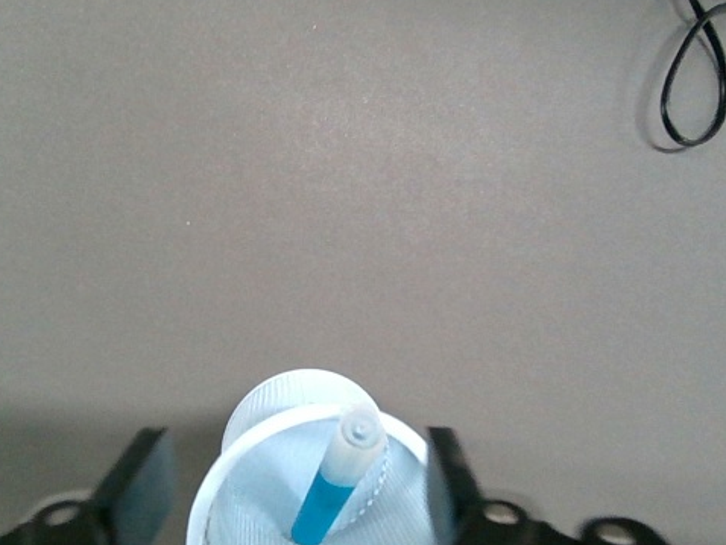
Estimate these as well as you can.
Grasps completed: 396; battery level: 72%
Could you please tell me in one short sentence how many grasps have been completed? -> 396 grasps have been completed.
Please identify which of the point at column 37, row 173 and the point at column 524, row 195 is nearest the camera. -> point at column 37, row 173
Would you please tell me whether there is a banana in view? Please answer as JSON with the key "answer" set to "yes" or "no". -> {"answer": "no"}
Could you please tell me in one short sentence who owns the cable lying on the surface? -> I'm afraid I can't tell from the photo who owns the cable.
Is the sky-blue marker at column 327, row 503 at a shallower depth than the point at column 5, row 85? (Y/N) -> Y
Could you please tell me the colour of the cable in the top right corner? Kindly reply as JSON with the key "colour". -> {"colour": "black"}
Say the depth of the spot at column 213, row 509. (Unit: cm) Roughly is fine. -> 19
